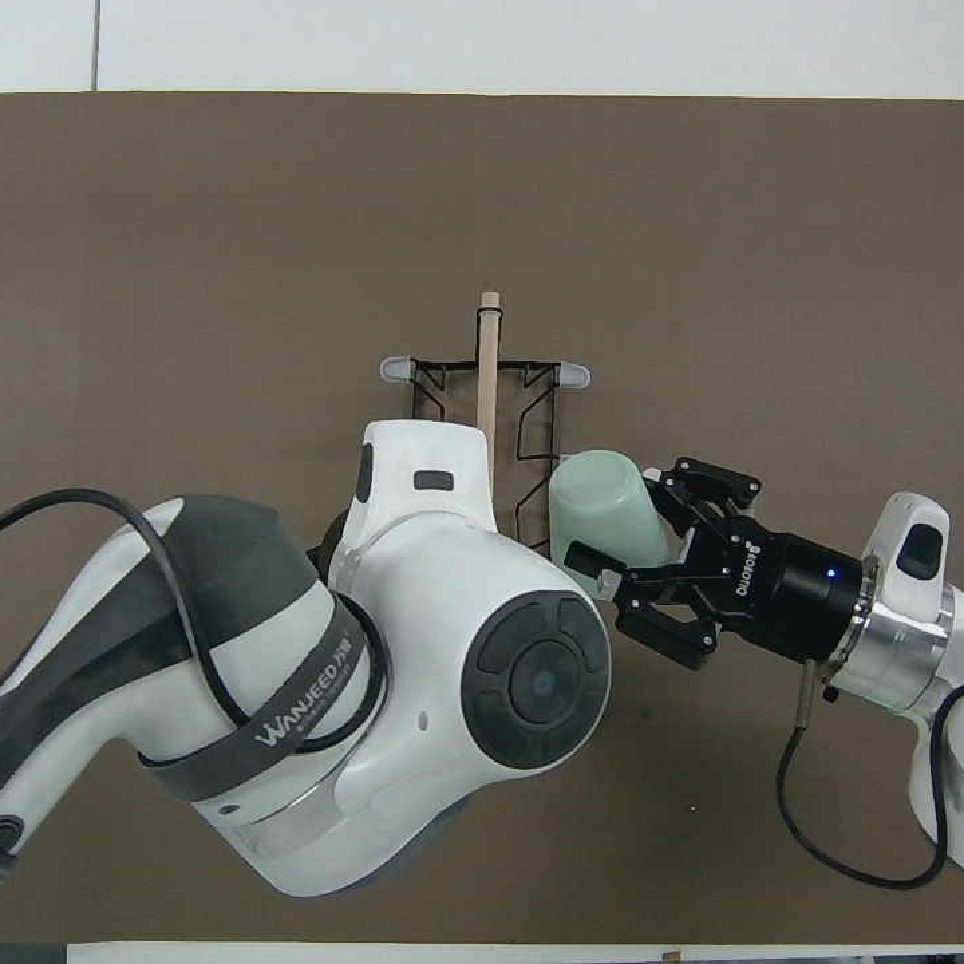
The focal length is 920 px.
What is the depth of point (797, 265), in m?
0.881
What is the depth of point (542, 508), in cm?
85.3
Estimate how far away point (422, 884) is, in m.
0.816
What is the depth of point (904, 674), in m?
0.540
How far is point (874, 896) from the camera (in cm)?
80.4
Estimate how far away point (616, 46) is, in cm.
91.1
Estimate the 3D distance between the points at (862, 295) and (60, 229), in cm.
77.4
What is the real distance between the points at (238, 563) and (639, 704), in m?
0.580
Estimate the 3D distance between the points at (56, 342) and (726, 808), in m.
0.756
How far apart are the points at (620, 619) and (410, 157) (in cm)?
53.8
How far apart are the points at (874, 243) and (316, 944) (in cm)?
83.1
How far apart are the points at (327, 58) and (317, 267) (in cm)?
21.4
